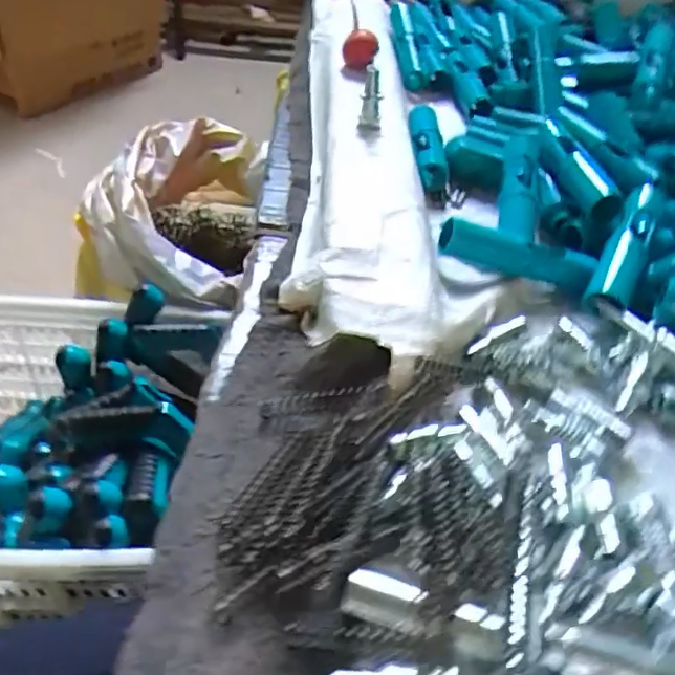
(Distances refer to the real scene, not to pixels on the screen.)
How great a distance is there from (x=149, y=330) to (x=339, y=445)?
525 mm

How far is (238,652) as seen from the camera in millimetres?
281

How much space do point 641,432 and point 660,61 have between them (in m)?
0.48

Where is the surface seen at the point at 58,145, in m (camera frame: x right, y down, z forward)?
(-0.756, -0.521, 1.735)

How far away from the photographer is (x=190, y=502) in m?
0.33

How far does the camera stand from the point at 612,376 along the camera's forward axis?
16.61 inches

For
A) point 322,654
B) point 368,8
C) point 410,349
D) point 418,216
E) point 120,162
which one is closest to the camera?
point 322,654

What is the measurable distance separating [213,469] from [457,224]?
0.24m

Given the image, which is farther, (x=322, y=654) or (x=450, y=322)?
(x=450, y=322)

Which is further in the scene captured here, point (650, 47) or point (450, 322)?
point (650, 47)

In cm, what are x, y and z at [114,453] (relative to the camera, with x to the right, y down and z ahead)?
(-24.2, 12.6, 69.7)

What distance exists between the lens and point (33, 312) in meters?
0.85

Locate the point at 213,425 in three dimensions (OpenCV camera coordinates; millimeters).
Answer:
(-71, 50, 366)

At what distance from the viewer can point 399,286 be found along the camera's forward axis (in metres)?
0.41

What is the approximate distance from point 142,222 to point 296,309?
0.50 metres

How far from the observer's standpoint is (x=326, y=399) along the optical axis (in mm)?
368

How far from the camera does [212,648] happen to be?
0.28 metres

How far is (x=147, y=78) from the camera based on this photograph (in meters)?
2.37

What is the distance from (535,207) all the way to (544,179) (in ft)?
0.14

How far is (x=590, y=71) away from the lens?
720mm

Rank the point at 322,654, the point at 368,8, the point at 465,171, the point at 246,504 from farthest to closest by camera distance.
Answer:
the point at 368,8
the point at 465,171
the point at 246,504
the point at 322,654

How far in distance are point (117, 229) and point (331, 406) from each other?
2.019ft

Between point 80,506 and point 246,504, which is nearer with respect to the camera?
point 246,504
